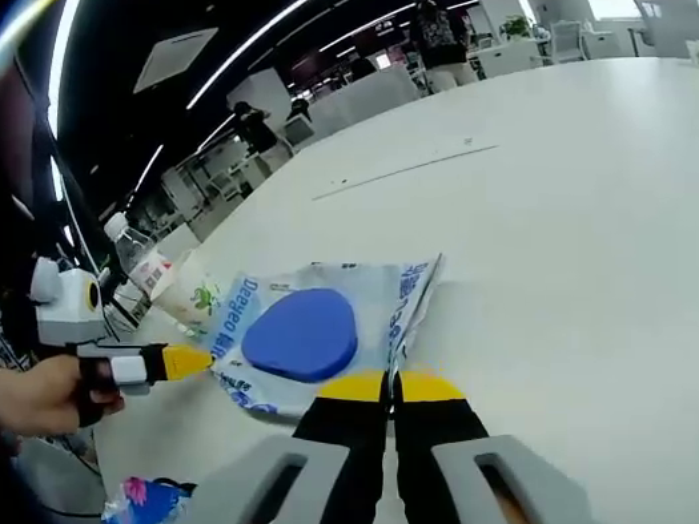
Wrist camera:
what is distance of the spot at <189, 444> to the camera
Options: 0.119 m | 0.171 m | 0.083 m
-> 0.171 m
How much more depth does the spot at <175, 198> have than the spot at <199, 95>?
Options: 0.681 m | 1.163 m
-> 0.681 m
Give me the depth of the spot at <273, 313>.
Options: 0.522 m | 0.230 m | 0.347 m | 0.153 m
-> 0.230 m
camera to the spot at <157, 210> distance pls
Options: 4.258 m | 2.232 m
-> 4.258 m
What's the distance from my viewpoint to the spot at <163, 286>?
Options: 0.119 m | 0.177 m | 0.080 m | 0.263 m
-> 0.263 m
